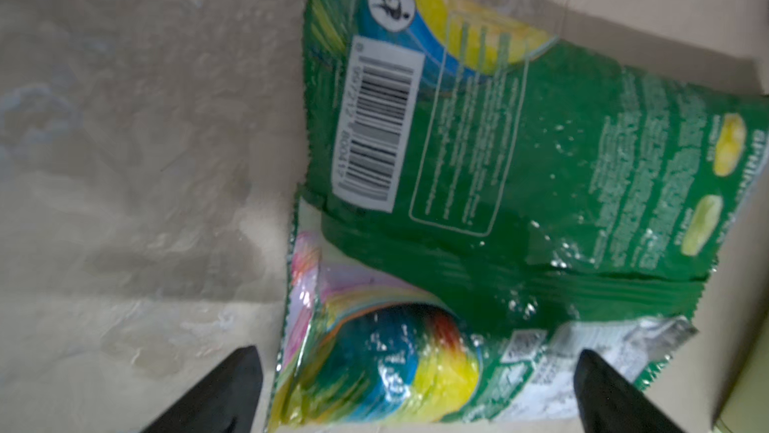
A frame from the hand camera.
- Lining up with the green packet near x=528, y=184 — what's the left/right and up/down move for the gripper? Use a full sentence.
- Depth aside, aligning with the green packet near x=528, y=184 needs a move of 1.1 in right and 1.9 in up.
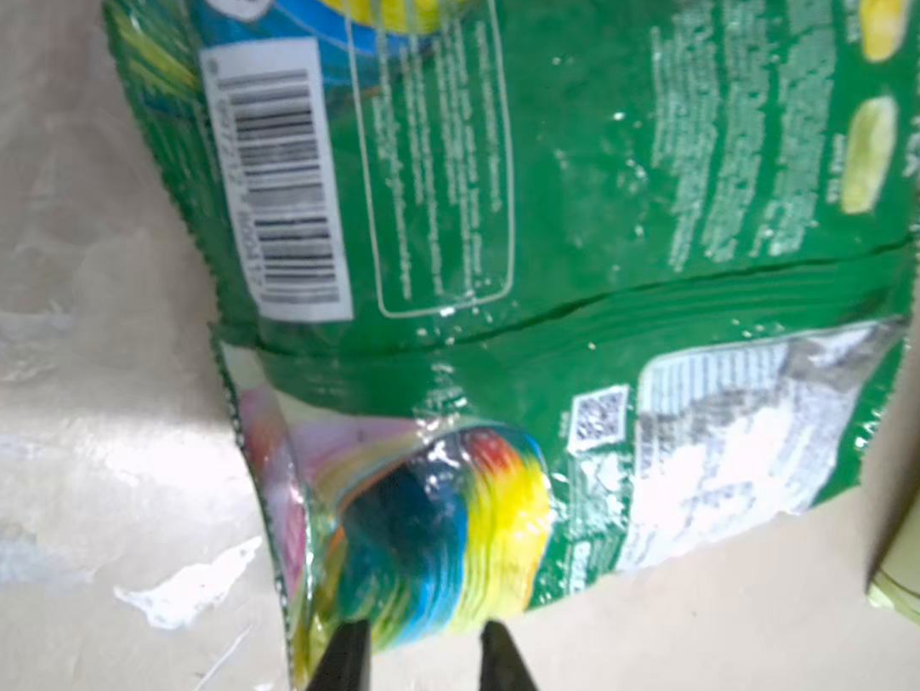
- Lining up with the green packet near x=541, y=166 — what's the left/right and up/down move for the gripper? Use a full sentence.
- Depth aside, aligning with the green packet near x=541, y=166 needs a move of 0.7 in right and 2.8 in up.
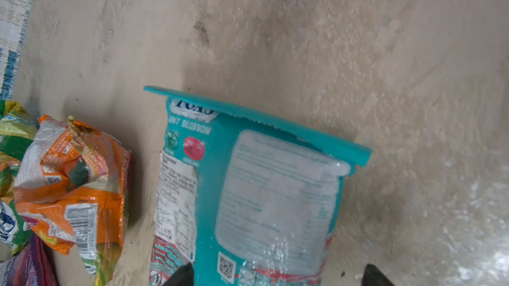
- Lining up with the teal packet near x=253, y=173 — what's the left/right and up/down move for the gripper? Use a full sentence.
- Depth aside, aligning with the teal packet near x=253, y=173 needs a move of 0.4 in left and 1.3 in up.
